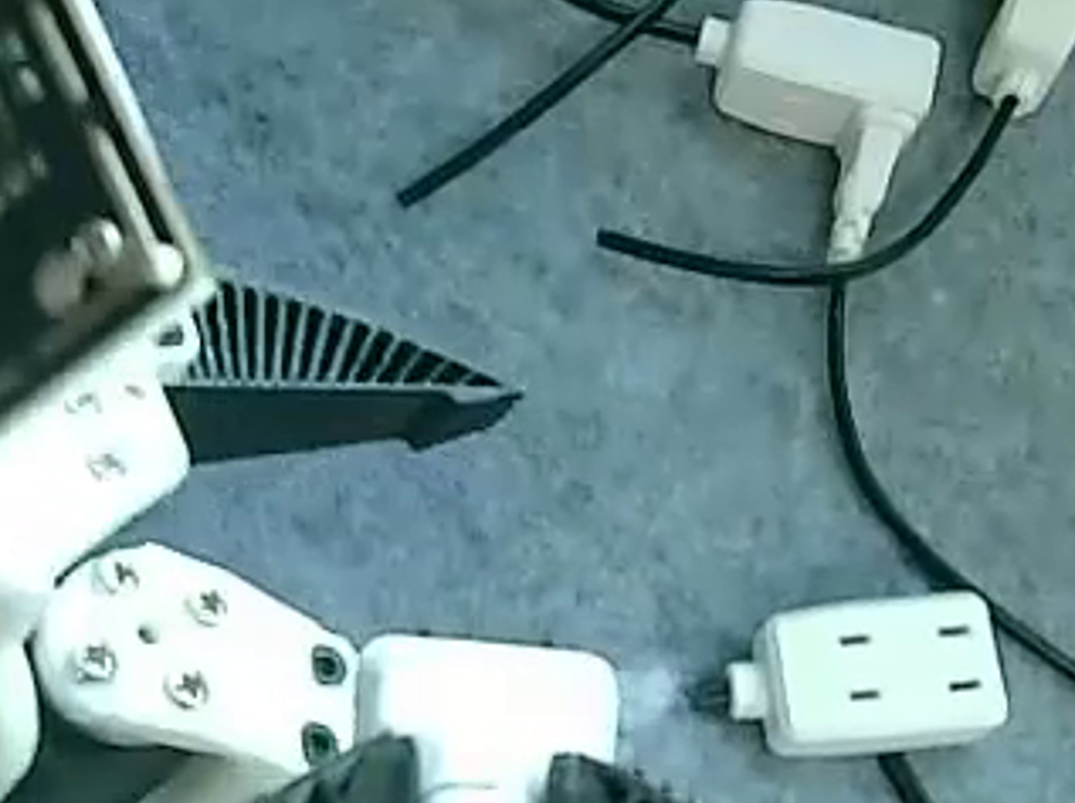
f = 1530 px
From the image, the width of the white two-outlet socket seen at (876, 675) is estimated at 3.2 centimetres.
In camera coordinates, the white two-outlet socket seen at (876, 675) has a depth of 31.4 centimetres.
The length of the white two-outlet socket seen at (876, 675) is about 5.7 centimetres.
Looking through the camera, the white plug seen at (483, 709) is about 13.5 centimetres away.
